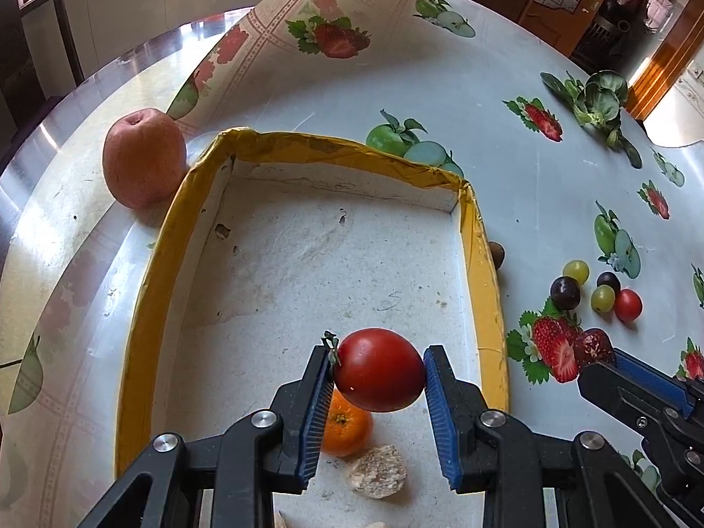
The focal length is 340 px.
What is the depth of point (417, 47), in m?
0.32
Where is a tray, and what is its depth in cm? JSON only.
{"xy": [480, 260], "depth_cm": 21.0}
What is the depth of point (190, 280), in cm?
18.3
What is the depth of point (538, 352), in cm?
22.7
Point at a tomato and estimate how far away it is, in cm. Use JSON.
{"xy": [380, 368], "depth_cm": 10.8}
